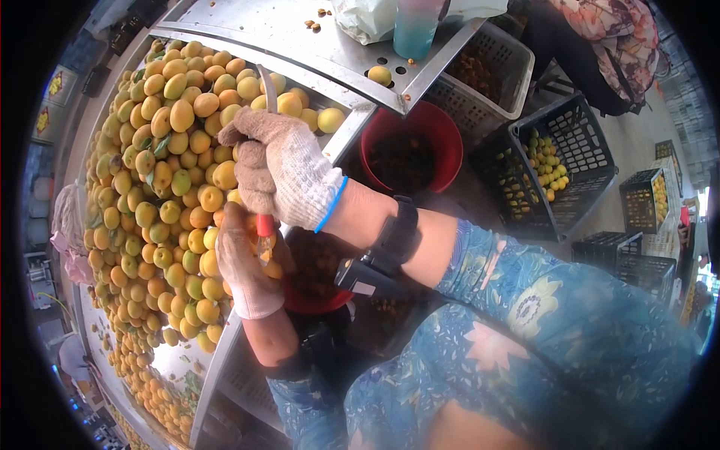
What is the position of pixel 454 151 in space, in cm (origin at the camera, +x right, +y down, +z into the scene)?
(20.2, -18.1, 55.7)

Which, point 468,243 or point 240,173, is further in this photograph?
point 468,243

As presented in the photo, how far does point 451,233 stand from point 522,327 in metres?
0.113

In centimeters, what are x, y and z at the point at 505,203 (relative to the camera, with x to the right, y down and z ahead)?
(45.1, -6.5, 72.2)

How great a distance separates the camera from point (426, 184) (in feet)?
2.270

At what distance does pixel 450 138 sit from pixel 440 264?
450 mm

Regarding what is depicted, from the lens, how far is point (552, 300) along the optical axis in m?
0.134

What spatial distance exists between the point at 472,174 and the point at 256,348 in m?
0.806

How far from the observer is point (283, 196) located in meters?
0.185

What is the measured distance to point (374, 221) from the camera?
201 mm

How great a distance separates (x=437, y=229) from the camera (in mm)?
215

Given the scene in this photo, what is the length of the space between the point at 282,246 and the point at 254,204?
0.072 meters

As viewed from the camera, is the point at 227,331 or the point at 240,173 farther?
the point at 227,331

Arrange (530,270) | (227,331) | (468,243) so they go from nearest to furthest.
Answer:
(530,270) < (468,243) < (227,331)

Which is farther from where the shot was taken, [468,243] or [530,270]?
[468,243]

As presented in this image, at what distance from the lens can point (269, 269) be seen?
0.222 metres

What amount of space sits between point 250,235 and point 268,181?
73mm

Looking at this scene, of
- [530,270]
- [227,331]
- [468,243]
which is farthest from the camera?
[227,331]

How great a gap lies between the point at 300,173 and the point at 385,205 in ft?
0.261

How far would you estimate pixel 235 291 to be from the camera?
0.202 metres

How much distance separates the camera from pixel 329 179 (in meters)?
0.188

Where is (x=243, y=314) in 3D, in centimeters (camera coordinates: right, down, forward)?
(-14.3, 10.0, 20.7)

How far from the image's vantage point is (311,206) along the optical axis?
7.39 inches
